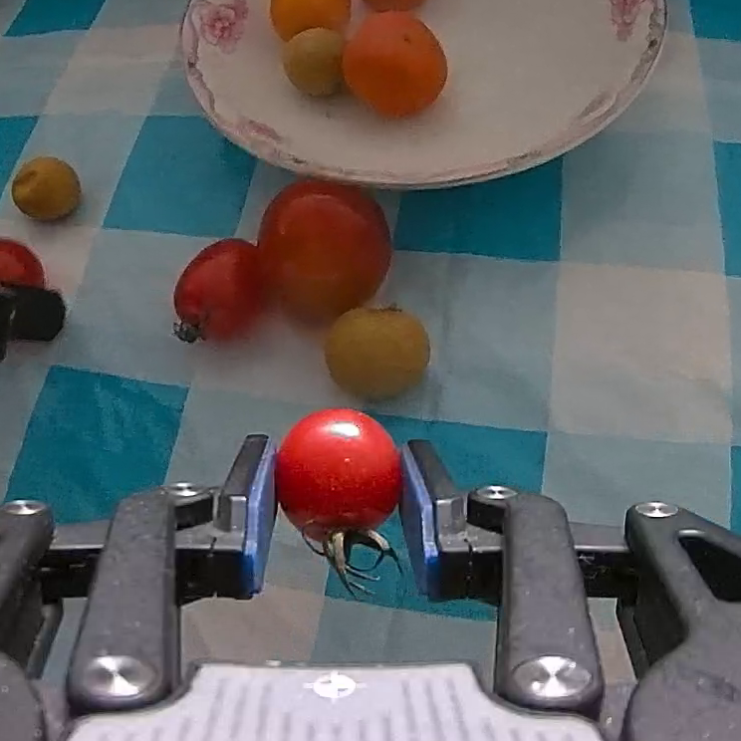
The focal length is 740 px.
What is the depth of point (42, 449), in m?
0.23
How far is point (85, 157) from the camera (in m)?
0.29
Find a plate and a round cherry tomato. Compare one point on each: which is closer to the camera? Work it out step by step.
Plate: pixel (529, 160), depth ≈ 21.2 cm
Round cherry tomato: pixel (337, 467), depth ≈ 13.1 cm
Comparison: 13.1 < 21.2
Closer: round cherry tomato
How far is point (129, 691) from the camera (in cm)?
5.5
